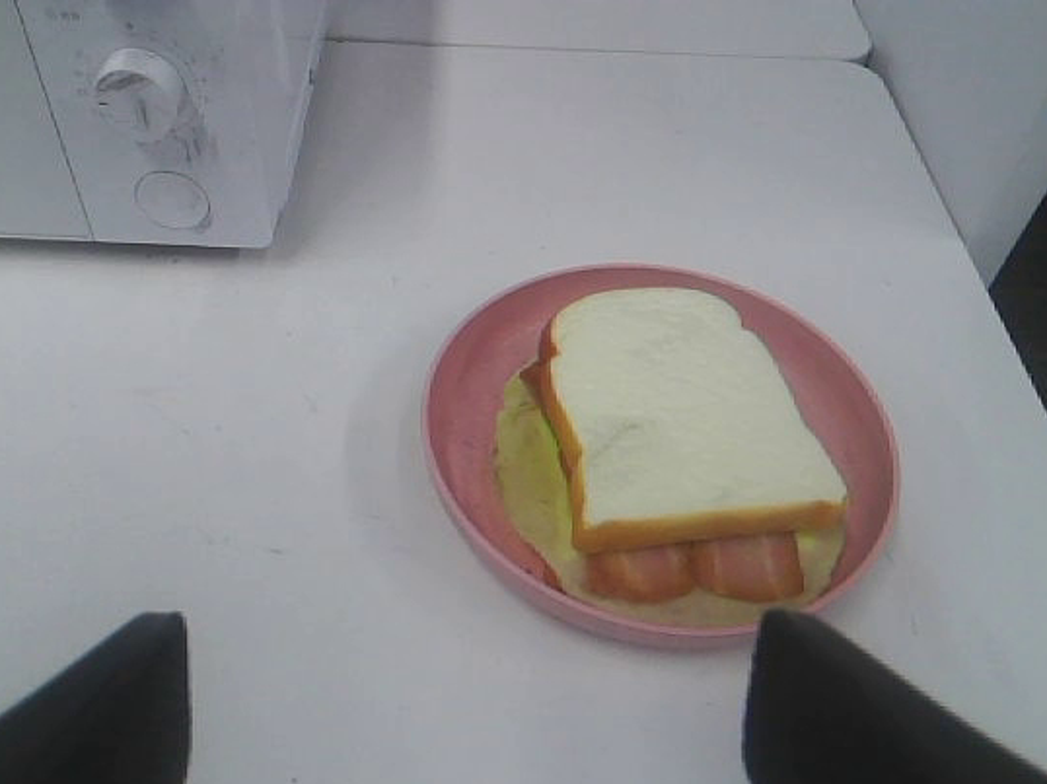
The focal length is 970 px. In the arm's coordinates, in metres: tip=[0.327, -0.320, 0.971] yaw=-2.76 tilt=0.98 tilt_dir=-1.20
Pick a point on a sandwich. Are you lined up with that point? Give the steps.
Sandwich: pixel (678, 434)
Where the gripper would land if it went straight down: below the picture
Offset right in the picture ≈ 0.093 m
Offset up in the picture ≈ 0.181 m
Picture right, in the arm's axes = (cos(yaw), sin(yaw)) = (cos(-2.76), sin(-2.76)) = (-0.928, -0.372)
Picture up, in the arm's axes = (-sin(yaw), cos(yaw)) = (0.372, -0.928)
Move = offset right · picture right + offset up · picture up = 0.093 · (-0.928, -0.372) + 0.181 · (0.372, -0.928) = (-0.019, -0.203) m
Goal = tip + move = (0.327, -0.320) + (-0.019, -0.203) = (0.308, -0.523) m
Length of the move = √((-0.019)² + (-0.203)²) = 0.204 m
Lined up (within 0.02 m)? 0.204 ≥ 0.02, so no
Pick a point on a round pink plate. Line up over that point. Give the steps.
Round pink plate: pixel (469, 372)
Where the gripper would land if it went straight down: below the picture
Offset right in the picture ≈ 0.011 m
Offset up in the picture ≈ 0.242 m
Picture right, in the arm's axes = (cos(yaw), sin(yaw)) = (cos(-2.76), sin(-2.76)) = (-0.928, -0.372)
Picture up, in the arm's axes = (-sin(yaw), cos(yaw)) = (0.372, -0.928)
Move = offset right · picture right + offset up · picture up = 0.011 · (-0.928, -0.372) + 0.242 · (0.372, -0.928) = (0.080, -0.229) m
Goal = tip + move = (0.327, -0.320) + (0.080, -0.229) = (0.407, -0.549) m
Length of the move = √(0.080² + (-0.229)²) = 0.243 m
Lined up to begin with (within 0.02 m)? 0.243 ≥ 0.02, so no
